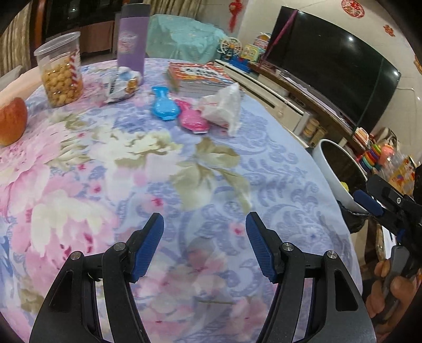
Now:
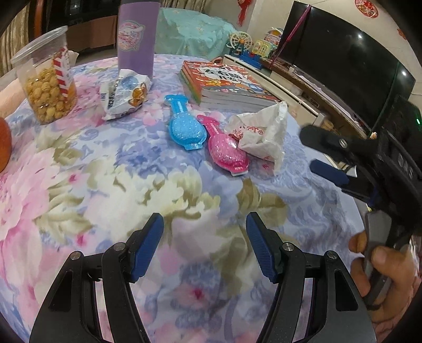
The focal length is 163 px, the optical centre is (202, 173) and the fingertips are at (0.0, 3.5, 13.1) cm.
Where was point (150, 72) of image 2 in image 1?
[142, 70]
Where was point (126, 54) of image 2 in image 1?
[123, 56]
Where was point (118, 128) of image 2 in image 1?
[116, 108]
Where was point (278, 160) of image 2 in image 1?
[231, 124]
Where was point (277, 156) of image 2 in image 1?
[230, 121]
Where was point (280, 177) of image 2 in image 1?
[237, 139]
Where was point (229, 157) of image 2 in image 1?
[193, 122]
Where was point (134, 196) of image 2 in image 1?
[124, 142]
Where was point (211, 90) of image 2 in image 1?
[186, 82]
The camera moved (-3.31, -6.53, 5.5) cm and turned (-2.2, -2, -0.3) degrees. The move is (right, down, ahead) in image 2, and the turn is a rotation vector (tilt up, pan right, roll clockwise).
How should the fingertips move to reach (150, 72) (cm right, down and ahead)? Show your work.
Match in image 1: (142, 70)
Lens distortion: too large to triangulate
Depth by eye ≈ 22.7 cm
Right of the camera ≈ -8.8 cm
Down from the camera ≈ -17.1 cm
From the fingertips = (right, down, depth) − fingertips = (-8.8, -17.1, 22.7) − (0.0, 3.5, 13.1) = (-8.8, -20.6, 9.6) cm
Between the fingers? no
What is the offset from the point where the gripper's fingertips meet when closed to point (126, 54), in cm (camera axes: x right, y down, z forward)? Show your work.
Match in image 1: (123, 56)
Lens distortion: too large to triangulate
Depth by eye ≈ 17.1 cm
Right of the camera ≈ -11.2 cm
Down from the camera ≈ -17.5 cm
From the fingertips = (right, down, depth) − fingertips = (-11.2, -17.5, 17.1) − (0.0, 3.5, 13.1) = (-11.2, -21.0, 4.0) cm
Between the fingers? no
